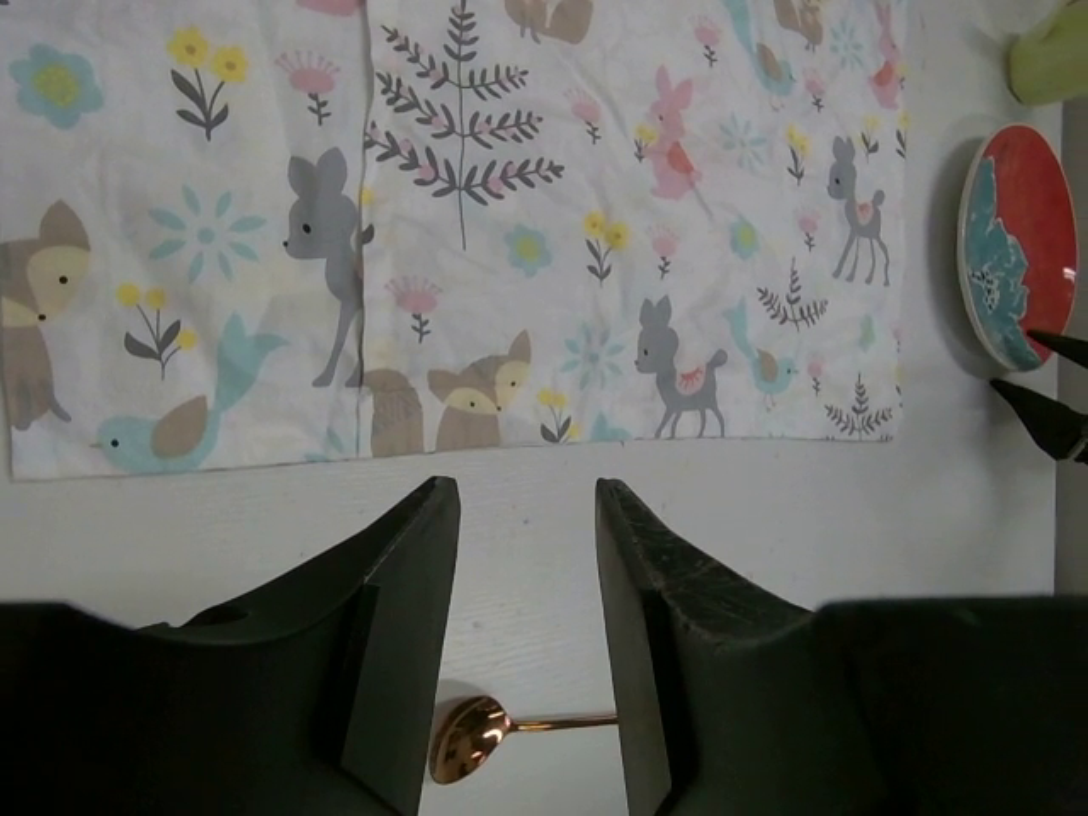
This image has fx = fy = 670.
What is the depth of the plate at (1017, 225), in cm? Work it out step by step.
Real size ≈ 21.1 cm
Edges: (1017, 124), (1017, 369)
Size in pixels = 369 - 124 = 245 px
Depth = focal length · real size / size in pixels = 670 · 21.1 / 245 = 57.7 cm
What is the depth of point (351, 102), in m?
0.286
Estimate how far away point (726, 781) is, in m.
0.056
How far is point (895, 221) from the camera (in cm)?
51.3
